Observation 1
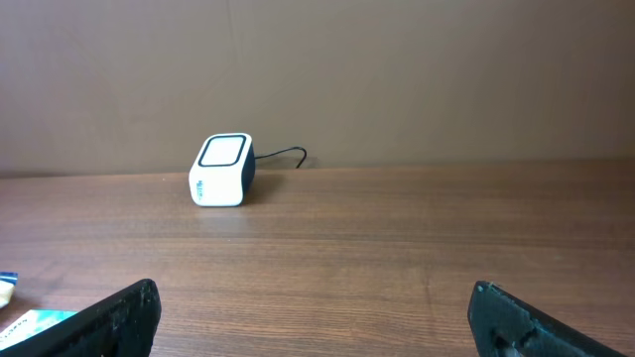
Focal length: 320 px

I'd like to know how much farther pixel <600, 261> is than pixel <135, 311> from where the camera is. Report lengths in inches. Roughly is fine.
10 inches

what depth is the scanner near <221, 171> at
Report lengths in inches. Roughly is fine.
20 inches

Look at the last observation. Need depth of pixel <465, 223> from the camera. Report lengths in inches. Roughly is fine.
17 inches

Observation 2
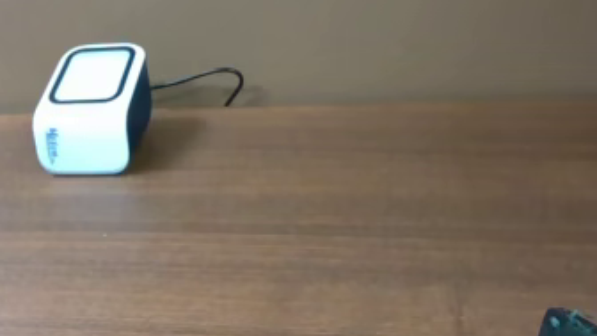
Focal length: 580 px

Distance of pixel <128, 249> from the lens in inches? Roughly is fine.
17 inches

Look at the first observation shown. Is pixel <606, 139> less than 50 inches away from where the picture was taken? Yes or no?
Yes

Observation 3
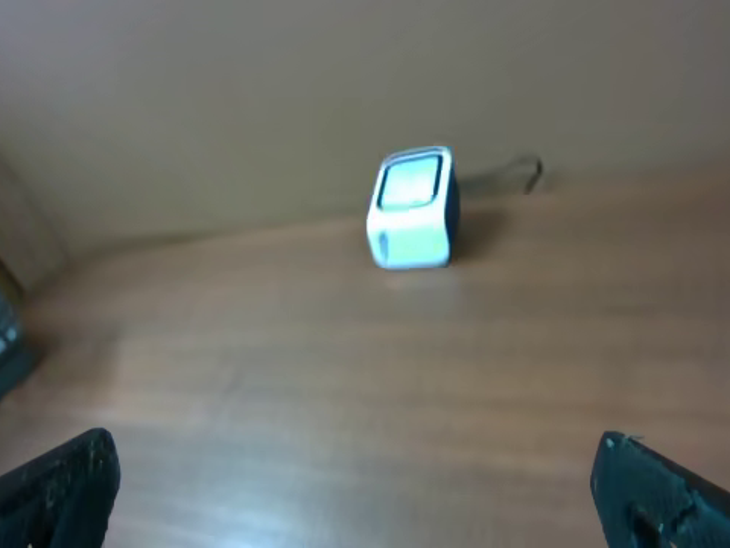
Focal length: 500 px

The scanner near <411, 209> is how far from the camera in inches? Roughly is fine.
21 inches

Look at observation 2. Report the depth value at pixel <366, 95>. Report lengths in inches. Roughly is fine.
25 inches

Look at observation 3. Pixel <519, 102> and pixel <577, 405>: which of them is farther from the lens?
Pixel <519, 102>

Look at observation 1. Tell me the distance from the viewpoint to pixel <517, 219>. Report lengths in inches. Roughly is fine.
17 inches

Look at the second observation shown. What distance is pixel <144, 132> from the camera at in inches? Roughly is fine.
23 inches

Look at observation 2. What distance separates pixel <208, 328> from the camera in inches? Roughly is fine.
14 inches

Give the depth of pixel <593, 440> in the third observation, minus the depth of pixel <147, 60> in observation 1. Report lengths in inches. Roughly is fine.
-11 inches

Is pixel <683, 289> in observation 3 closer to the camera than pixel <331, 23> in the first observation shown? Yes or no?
Yes

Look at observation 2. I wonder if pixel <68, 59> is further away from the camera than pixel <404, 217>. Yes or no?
Yes

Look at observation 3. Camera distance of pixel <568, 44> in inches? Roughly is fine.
20 inches

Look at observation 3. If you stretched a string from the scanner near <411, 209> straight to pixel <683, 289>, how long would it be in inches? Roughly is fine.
10 inches

